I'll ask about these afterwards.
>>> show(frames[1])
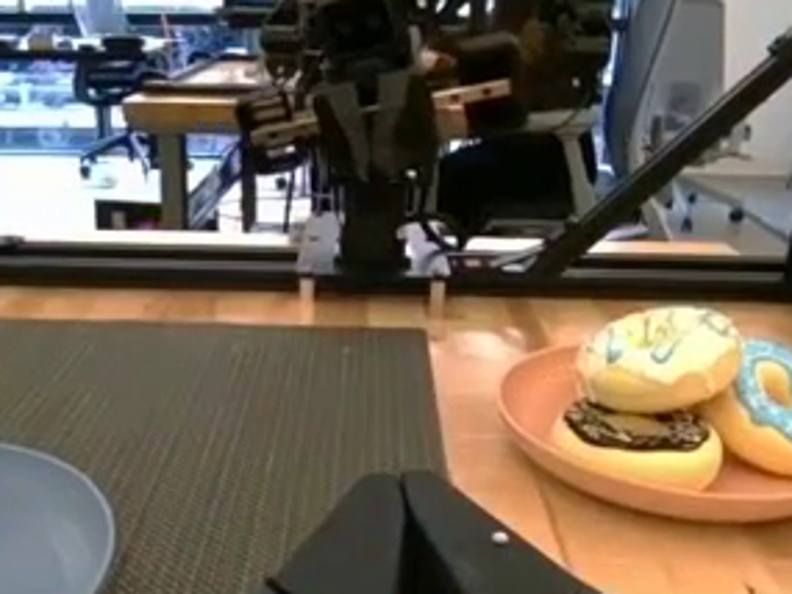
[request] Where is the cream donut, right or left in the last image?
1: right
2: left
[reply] 1
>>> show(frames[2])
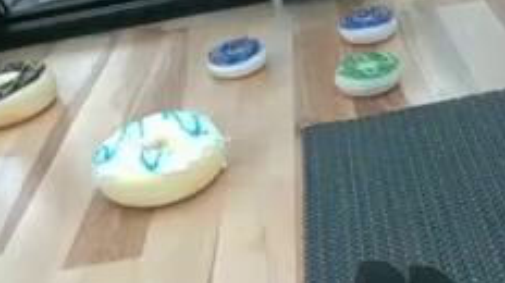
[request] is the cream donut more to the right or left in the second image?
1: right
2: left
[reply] 2
